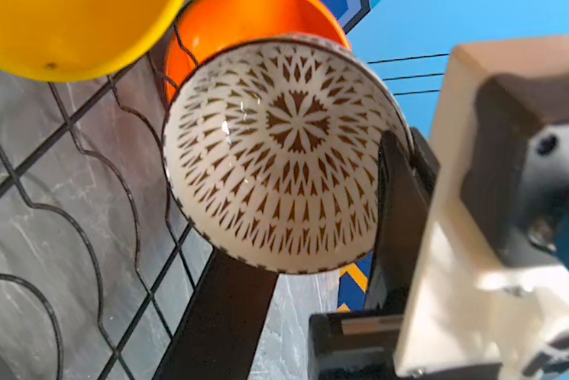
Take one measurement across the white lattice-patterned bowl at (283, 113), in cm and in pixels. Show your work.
Physical size ≈ 10.8 cm
Opposite edges: (240, 260), (322, 40)
Apparent size = √((322 - 240)² + (260 - 40)²) = 235 px
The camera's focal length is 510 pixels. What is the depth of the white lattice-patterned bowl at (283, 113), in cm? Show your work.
Depth = focal length · physical size / apparent size = 510 · 10.8 / 235 = 23.4 cm
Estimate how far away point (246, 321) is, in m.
0.283
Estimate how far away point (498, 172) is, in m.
0.104
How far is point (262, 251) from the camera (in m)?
0.268
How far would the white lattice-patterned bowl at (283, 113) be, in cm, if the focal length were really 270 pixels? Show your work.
Depth = focal length · physical size / apparent size = 270 · 10.8 / 235 = 12.4 cm
